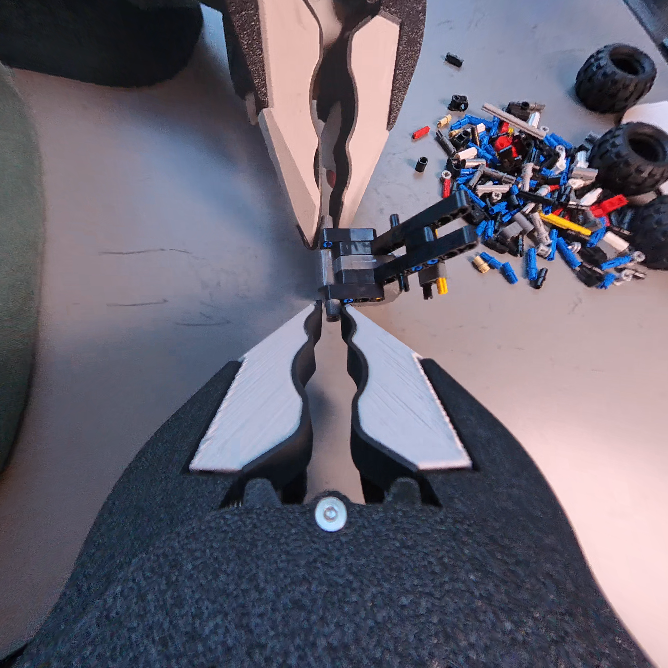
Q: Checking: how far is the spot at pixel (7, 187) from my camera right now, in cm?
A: 17.2
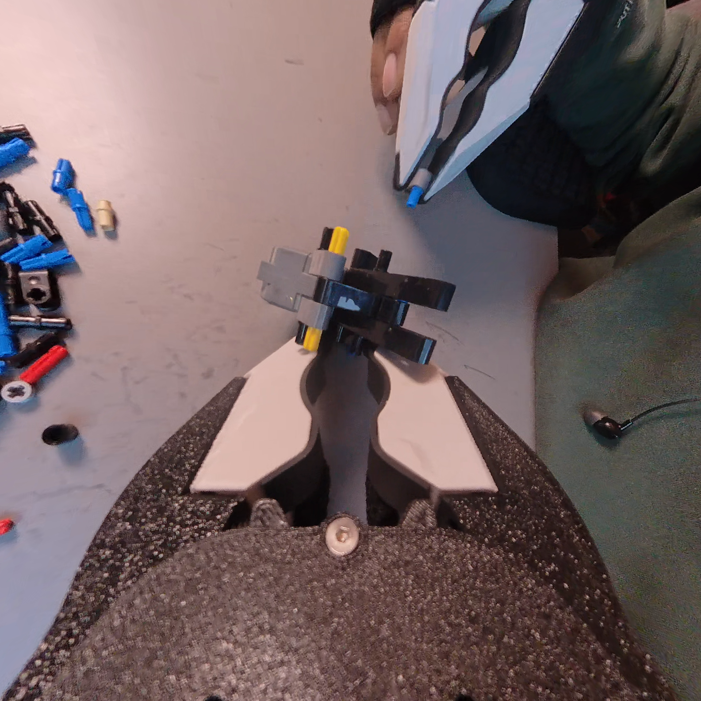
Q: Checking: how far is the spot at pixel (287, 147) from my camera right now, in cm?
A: 17.5
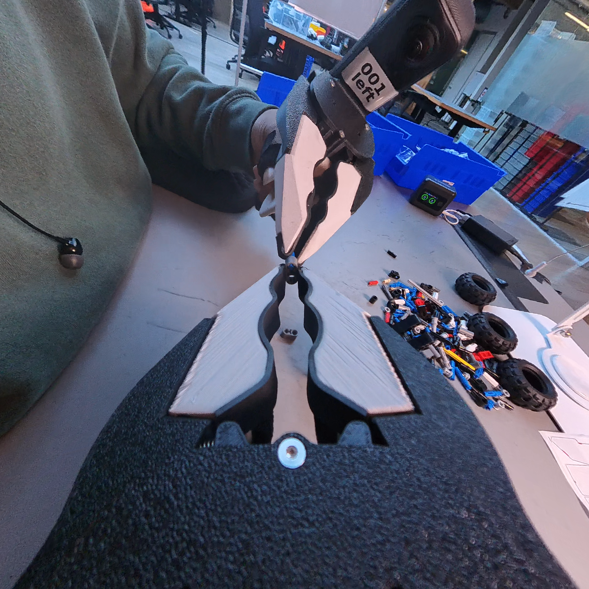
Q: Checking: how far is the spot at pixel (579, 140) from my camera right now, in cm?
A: 328.6
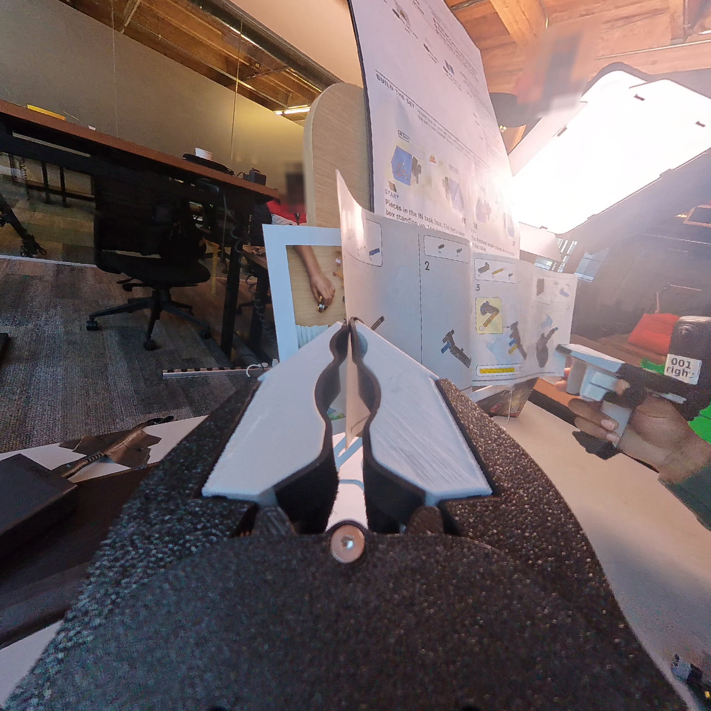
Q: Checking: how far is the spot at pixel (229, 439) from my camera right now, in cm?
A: 7.6
